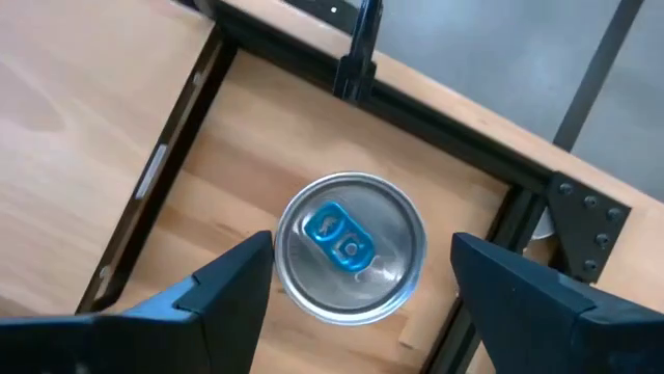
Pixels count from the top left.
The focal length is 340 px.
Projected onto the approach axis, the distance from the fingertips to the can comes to 1.2 centimetres.
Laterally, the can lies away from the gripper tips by 0.6 centimetres left.
